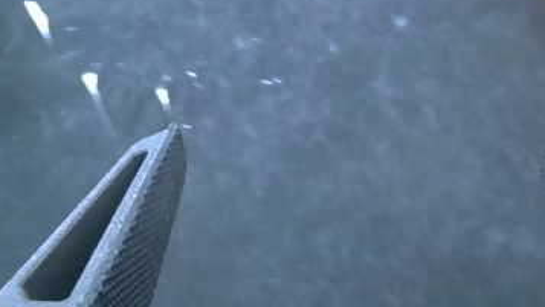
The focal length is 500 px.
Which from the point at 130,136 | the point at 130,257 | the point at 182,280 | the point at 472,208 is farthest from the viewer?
the point at 130,136

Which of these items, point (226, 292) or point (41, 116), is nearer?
point (226, 292)

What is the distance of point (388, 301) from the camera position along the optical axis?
0.654ft

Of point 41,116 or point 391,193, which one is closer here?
point 391,193

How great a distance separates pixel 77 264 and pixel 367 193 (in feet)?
0.487

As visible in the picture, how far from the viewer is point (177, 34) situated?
28.5 cm

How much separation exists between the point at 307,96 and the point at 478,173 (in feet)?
0.296

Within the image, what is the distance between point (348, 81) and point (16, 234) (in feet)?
0.596

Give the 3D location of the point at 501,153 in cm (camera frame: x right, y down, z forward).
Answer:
(10.2, 0.0, 21.1)

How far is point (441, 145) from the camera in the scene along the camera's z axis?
220mm

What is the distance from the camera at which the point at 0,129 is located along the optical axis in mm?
287

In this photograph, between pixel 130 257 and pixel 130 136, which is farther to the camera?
pixel 130 136

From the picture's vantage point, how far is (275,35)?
0.269 meters

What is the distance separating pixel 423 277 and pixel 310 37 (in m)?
0.136

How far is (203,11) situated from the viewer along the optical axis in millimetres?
288

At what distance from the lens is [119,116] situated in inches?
10.71

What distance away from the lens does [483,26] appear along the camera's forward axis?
0.239 metres

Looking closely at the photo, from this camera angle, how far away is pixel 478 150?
21.5 cm

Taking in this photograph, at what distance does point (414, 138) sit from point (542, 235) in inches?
2.74

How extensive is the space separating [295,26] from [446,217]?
0.424ft

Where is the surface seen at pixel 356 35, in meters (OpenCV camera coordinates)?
(0.044, -0.061, 0.256)

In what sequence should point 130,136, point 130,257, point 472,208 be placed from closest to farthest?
point 130,257, point 472,208, point 130,136

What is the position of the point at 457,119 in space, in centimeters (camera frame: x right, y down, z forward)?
(8.6, -1.6, 22.3)
